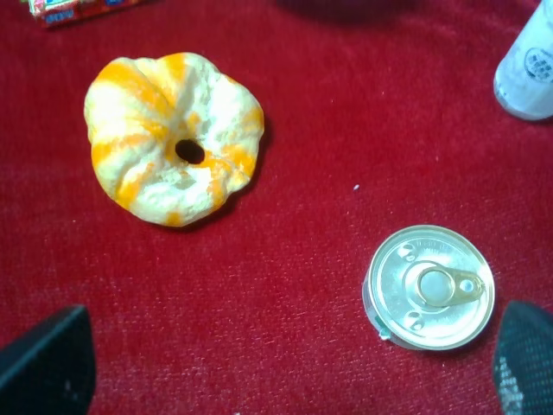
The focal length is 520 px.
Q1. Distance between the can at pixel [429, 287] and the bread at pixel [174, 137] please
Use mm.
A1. Around 167 mm.

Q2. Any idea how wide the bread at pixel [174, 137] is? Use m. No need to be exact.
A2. Around 0.10 m.

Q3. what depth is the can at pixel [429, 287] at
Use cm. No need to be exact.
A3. Around 28 cm.

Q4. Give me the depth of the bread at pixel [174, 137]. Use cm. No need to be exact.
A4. Around 31 cm.

